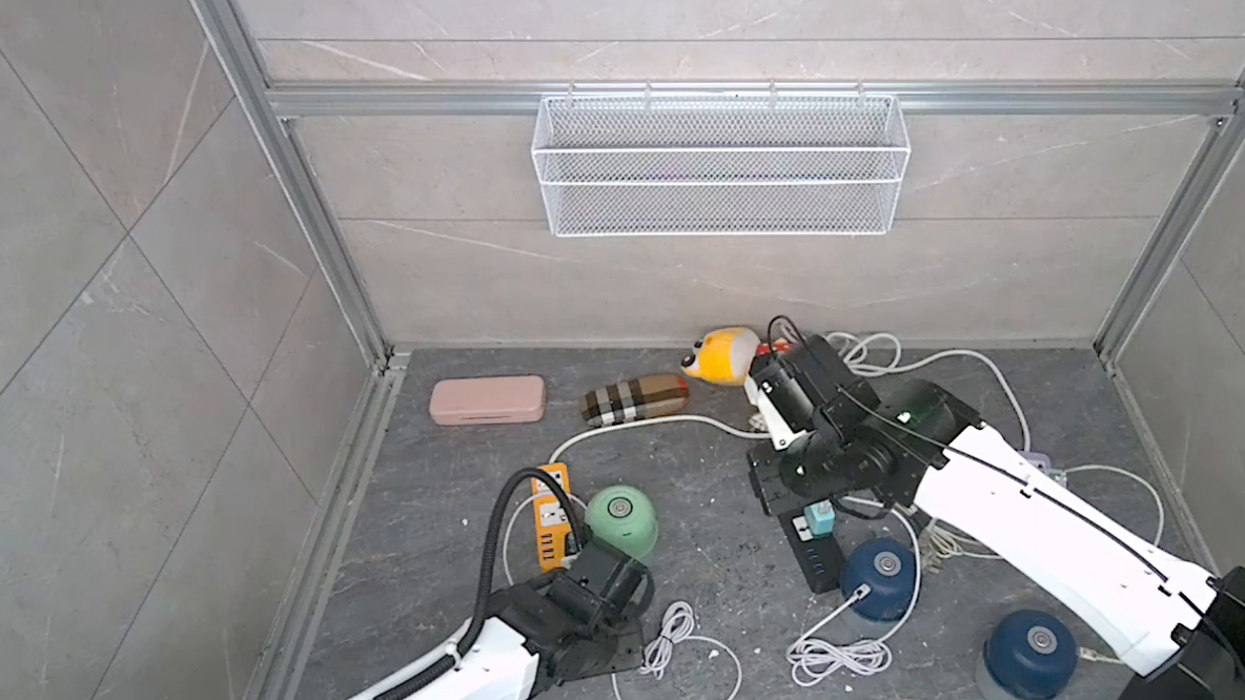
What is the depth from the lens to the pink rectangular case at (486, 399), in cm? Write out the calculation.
True span: about 16.9 cm
Edges: (428, 399), (543, 399)
Span in pixels = 543 - 428 = 115 px
Focal length: about 770 px
Distance from the camera = focal length * true span / span in pixels = 770 * 16.9 / 115 = 113.2 cm
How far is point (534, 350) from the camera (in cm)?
122.7
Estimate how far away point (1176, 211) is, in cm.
106.2
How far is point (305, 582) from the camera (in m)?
1.023
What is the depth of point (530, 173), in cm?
88.2
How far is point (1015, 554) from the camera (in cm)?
51.4
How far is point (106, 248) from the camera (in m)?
0.720
